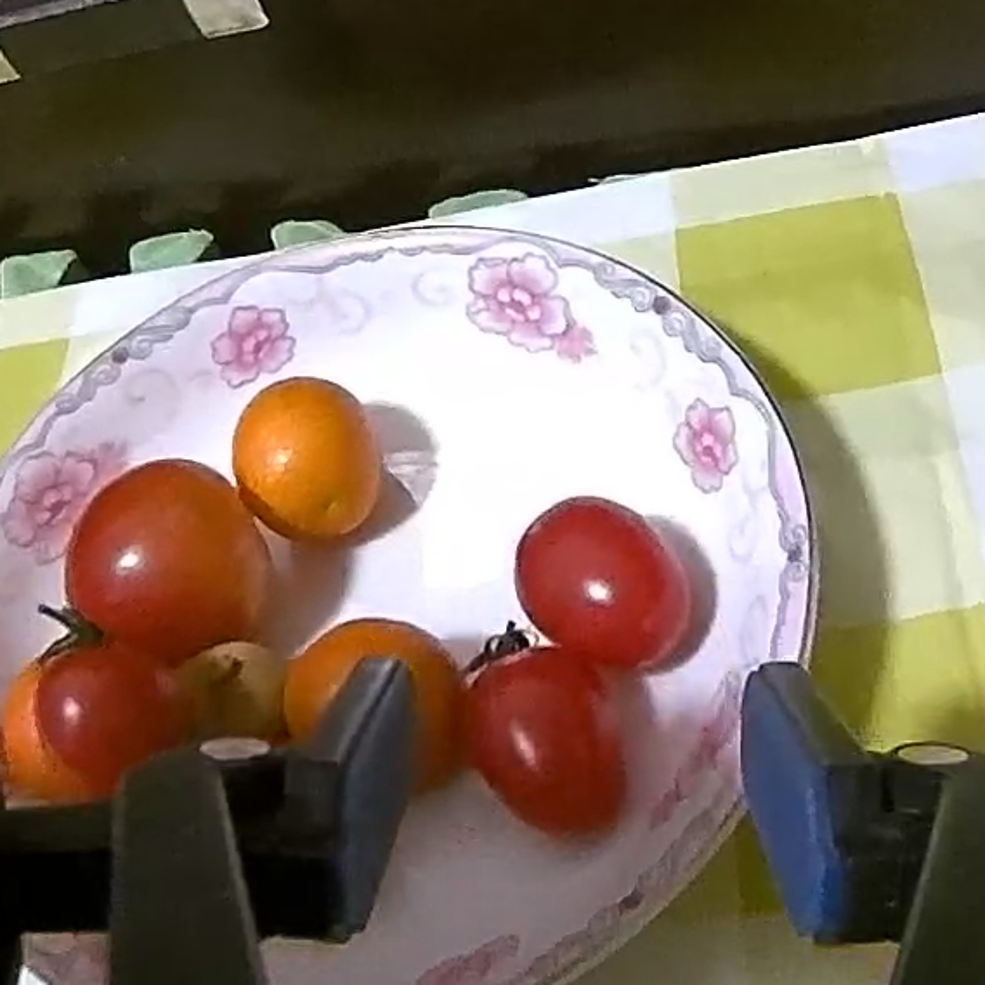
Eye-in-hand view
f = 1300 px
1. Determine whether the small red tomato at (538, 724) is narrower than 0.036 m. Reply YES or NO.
YES.
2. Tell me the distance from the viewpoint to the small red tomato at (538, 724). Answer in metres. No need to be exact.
Roughly 0.21 m from the viewpoint.
